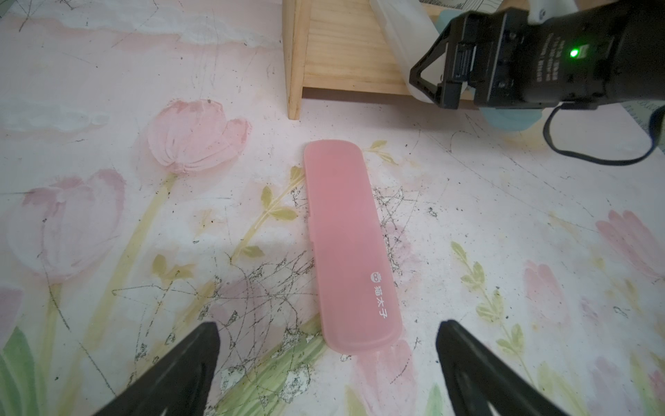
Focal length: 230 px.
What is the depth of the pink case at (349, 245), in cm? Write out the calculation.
Physical size ≈ 21.3 cm
Edge pixels: (333, 140), (366, 351)
Size in the image = √((366 - 333)² + (351 - 140)²) = 214 px
Depth = focal length · physical size / size in the image = 230 · 21.3 / 214 = 22.9 cm
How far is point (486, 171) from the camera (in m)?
0.348
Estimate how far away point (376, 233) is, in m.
0.251
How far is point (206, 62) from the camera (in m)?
0.333
